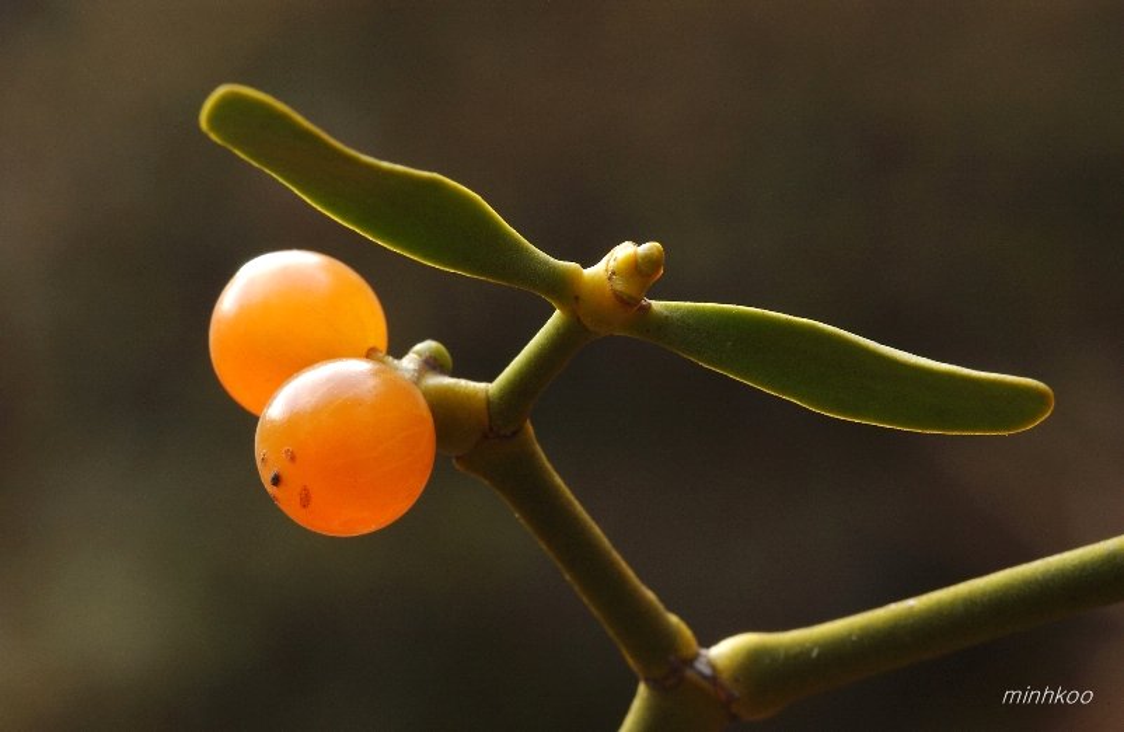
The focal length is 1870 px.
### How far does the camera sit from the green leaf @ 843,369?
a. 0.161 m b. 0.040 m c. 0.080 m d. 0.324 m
c.

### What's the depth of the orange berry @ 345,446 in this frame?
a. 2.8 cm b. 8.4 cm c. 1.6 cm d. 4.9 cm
b.

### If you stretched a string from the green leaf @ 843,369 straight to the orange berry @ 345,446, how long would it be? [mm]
22 mm

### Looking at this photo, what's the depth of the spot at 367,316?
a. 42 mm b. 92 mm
b.

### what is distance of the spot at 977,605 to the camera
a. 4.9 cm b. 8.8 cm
b.

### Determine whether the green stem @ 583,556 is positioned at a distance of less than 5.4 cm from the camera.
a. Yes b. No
b.

